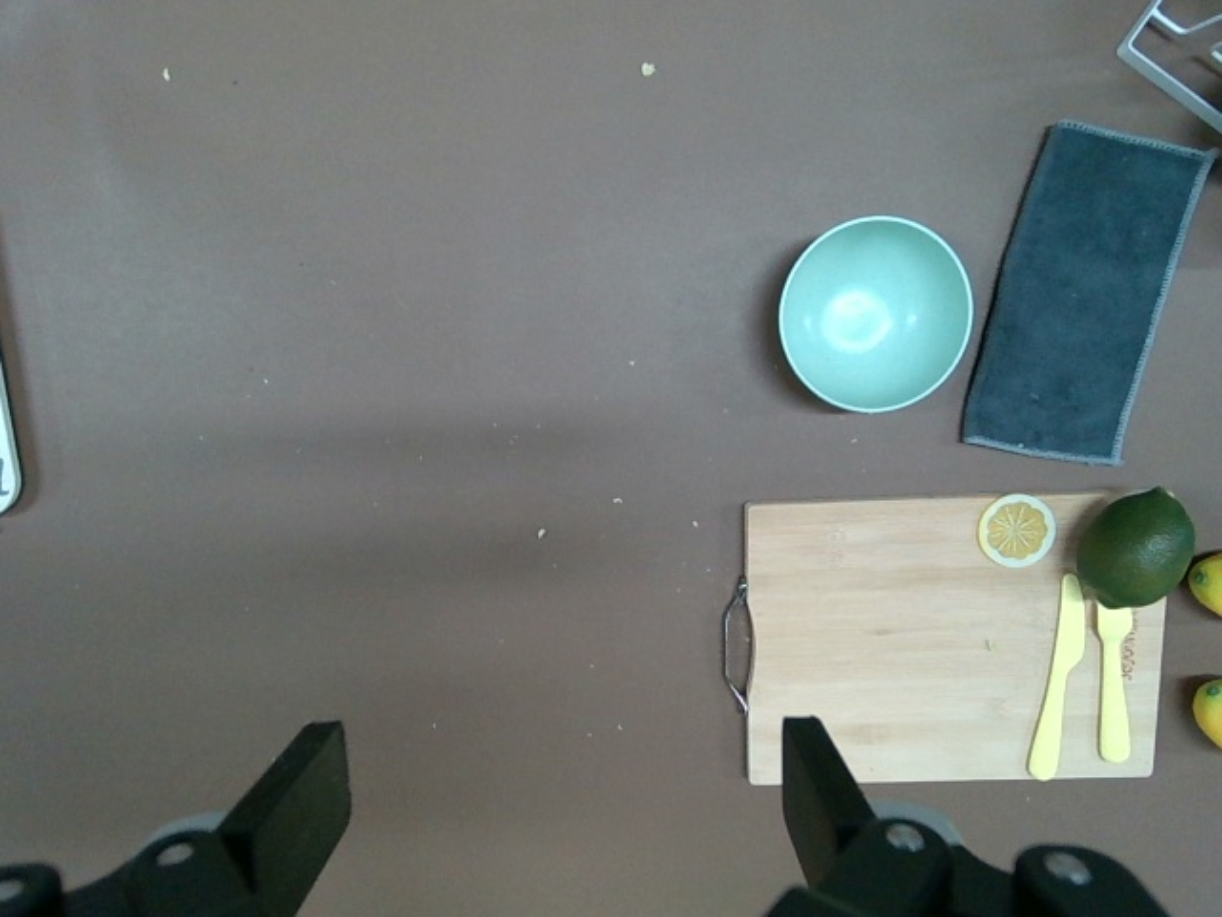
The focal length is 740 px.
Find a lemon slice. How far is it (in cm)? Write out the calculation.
Position in the image: (1016, 533)
Opposite edges: (978, 531), (1054, 531)
Size in pixels = 1054 - 978 = 76 px
Physical size ≈ 5.9 cm
Distance from the camera = focal length · physical size / size in pixels = 740 · 5.9 / 76 = 57.4 cm
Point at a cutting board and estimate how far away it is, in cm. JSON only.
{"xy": [892, 635], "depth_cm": 58.4}
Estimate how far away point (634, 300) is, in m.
0.560
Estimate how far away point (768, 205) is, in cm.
54.7
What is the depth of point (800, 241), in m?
0.550
